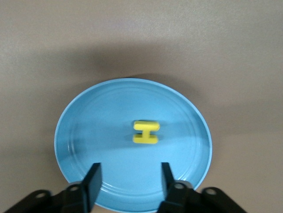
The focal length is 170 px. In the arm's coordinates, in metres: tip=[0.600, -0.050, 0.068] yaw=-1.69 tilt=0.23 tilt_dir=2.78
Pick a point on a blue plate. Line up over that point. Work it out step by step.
Blue plate: at (88, 133)
Spot straight below the gripper: (136, 138)
Offset right in the picture: about -0.065 m
Offset up in the picture: about 0.002 m
Picture right, in the arm's axes = (cos(yaw), sin(yaw)) = (cos(-1.69), sin(-1.69)) = (-0.119, -0.993)
Picture up, in the arm's axes = (-sin(yaw), cos(yaw)) = (0.993, -0.119)
Move = offset right * picture right + offset up * picture up = -0.065 * (-0.119, -0.993) + 0.002 * (0.993, -0.119) = (0.010, 0.064) m
New position = tip + move = (0.600, -0.050) + (0.010, 0.064) = (0.610, 0.014) m
Length of the move = sqrt(0.010^2 + 0.064^2) = 0.065 m
Lined up to begin with (within 0.02 m)? 0.065 >= 0.02, so no
